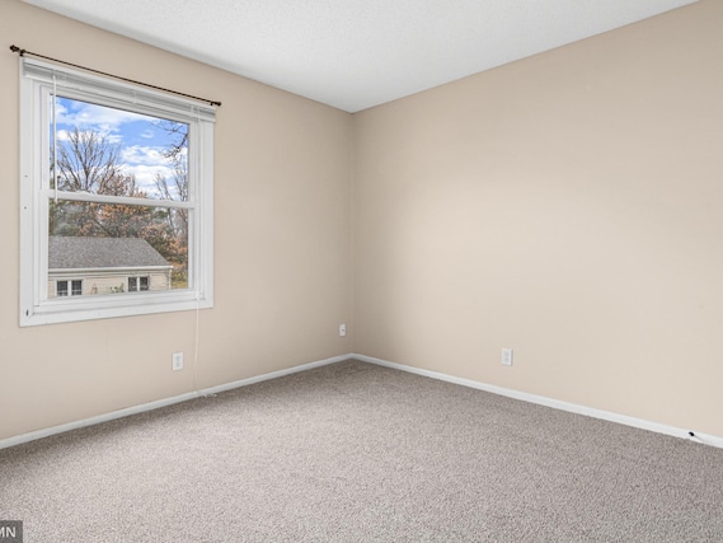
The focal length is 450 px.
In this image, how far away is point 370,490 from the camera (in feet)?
6.76

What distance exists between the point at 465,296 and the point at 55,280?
2910 mm

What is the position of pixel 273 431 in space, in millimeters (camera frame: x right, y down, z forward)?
(-539, 980, 2713)

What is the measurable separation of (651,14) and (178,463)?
3.70m

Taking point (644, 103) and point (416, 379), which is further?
point (416, 379)

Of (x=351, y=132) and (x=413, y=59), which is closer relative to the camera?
(x=413, y=59)

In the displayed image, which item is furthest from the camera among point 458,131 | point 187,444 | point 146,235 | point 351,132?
point 351,132

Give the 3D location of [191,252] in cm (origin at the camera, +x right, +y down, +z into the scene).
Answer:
(-128, -14, 330)

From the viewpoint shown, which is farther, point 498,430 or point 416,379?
point 416,379

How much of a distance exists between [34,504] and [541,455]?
2445mm

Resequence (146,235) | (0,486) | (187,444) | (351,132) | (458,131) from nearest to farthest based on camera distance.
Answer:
1. (0,486)
2. (187,444)
3. (146,235)
4. (458,131)
5. (351,132)

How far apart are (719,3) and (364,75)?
220 centimetres

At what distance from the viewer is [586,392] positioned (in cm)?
307

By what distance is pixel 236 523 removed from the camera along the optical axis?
1786 mm

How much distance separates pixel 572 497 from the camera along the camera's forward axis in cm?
202

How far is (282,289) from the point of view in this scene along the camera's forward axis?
12.8 ft

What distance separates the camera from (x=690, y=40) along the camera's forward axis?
8.61ft

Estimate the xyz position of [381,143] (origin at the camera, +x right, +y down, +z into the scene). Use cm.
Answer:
(19, -122, 425)

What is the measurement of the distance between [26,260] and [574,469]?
3.17 meters

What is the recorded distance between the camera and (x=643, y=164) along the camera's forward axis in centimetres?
280

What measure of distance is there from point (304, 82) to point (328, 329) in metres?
2.24

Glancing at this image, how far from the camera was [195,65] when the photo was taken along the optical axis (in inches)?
127

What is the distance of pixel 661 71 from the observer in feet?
8.93
